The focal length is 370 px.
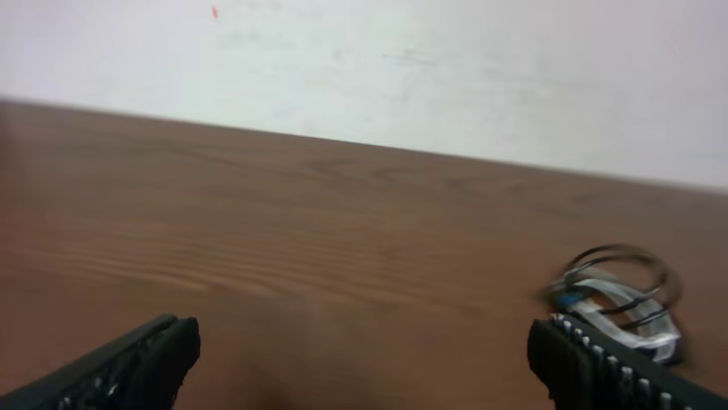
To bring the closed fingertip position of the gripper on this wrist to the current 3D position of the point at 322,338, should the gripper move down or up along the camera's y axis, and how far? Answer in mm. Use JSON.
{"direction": "down", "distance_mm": 70}

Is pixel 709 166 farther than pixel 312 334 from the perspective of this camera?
Yes

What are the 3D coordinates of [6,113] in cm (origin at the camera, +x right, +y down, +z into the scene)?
(-52.4, -13.4, 53.3)

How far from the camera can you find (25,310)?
10.60 inches

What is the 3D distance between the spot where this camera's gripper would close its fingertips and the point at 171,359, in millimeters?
44

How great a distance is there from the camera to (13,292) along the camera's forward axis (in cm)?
28.1

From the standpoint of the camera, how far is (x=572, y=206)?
1.772 ft

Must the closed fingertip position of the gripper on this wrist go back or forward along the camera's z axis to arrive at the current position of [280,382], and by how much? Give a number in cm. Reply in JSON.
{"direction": "forward", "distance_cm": 15.7}

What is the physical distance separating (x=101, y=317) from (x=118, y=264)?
0.058 metres

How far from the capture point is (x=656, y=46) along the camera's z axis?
1.795 feet

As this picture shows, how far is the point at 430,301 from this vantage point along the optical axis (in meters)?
0.337

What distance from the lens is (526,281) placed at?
0.379 m

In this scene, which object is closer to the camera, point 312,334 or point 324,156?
point 312,334

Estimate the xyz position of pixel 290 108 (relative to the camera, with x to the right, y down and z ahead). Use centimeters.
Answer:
(-12.1, -15.5, 59.2)

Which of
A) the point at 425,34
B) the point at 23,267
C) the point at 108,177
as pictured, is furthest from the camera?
the point at 425,34

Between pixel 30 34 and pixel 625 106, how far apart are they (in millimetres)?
914

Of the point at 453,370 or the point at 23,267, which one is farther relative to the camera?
the point at 23,267

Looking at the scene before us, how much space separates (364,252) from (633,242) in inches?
14.24

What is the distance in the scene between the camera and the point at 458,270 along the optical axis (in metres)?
0.379

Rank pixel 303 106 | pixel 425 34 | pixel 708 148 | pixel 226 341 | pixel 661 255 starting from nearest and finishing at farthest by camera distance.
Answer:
pixel 226 341 < pixel 661 255 < pixel 425 34 < pixel 303 106 < pixel 708 148

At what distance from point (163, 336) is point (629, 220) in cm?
61.7

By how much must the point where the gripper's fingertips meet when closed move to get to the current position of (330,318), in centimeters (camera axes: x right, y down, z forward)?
(-2.9, 5.9, 20.9)

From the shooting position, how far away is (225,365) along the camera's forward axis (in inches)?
10.11

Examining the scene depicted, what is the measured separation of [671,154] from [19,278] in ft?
2.931

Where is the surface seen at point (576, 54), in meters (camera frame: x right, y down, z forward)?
(0.316, -0.228, 0.552)

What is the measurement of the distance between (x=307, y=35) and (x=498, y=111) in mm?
320

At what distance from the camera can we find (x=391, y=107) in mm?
593
